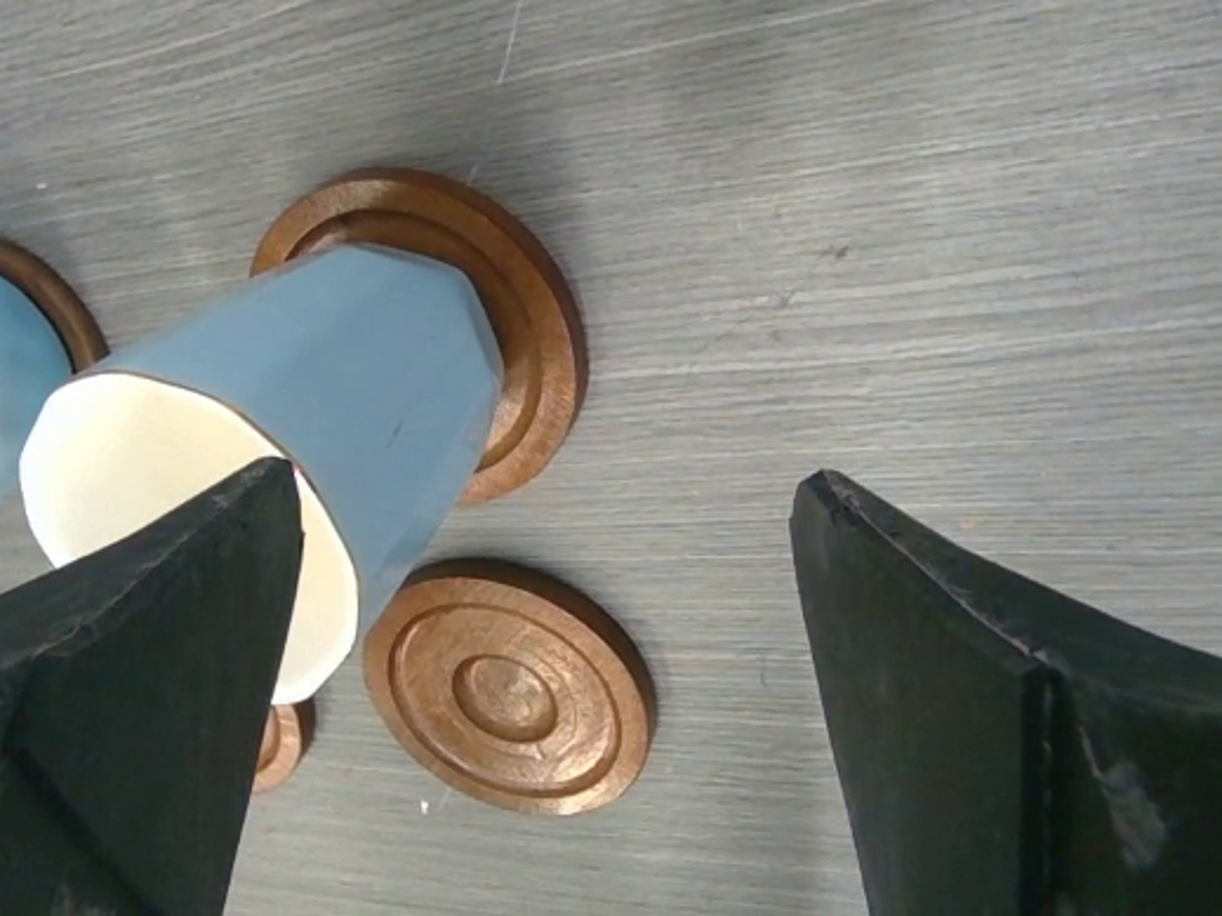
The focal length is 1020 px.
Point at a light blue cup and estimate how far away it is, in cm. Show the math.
Location: (330, 373)
Endpoints: (140, 345), (436, 529)
Span in pixels = sqrt((436 - 140)^2 + (529 - 345)^2) = 349 px
Real span: about 7.7 cm
Distance from the camera = focal length * real span / span in pixels = 1020 * 7.7 / 349 = 22.5 cm
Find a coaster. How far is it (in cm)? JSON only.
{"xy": [505, 669], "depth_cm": 36.3}
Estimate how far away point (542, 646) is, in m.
0.347
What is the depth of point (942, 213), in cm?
25.4
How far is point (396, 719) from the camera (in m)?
0.387
